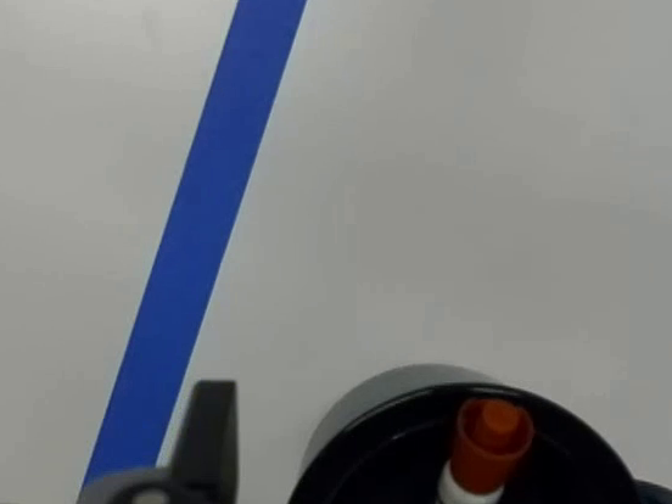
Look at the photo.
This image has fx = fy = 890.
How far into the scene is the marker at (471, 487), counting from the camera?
About 23.5 cm.

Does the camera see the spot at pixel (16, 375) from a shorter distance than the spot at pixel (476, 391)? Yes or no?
No.

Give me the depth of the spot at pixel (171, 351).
About 32.5 cm.

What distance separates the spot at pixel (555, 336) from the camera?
About 32.6 cm.

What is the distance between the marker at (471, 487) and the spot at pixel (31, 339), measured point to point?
About 17.7 cm.

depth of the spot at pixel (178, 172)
About 32.5 cm.

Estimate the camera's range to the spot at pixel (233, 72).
About 32.5 cm.

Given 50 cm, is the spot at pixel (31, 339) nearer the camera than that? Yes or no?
Yes.

